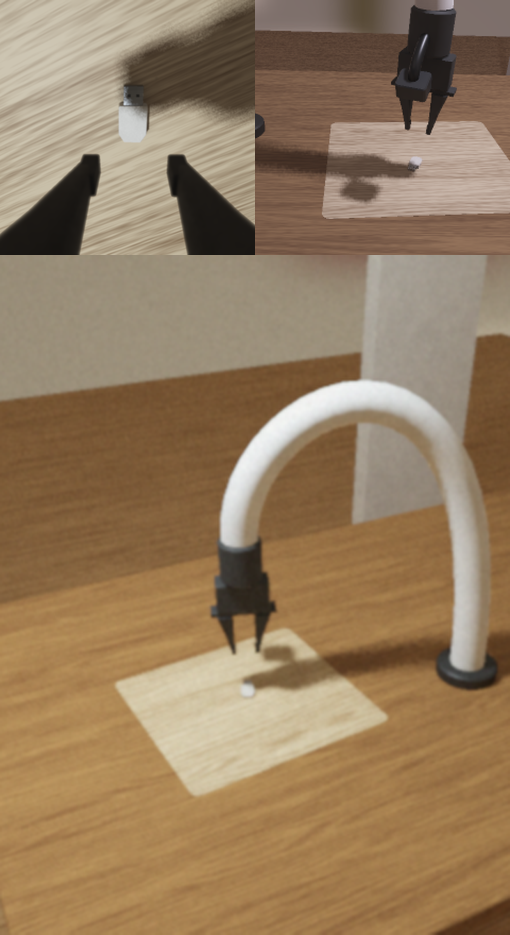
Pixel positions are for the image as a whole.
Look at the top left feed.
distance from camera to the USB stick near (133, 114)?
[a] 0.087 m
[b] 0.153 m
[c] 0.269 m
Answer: b
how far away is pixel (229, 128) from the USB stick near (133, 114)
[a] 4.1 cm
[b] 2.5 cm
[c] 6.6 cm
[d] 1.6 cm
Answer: c
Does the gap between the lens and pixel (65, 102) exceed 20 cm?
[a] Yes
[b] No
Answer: b
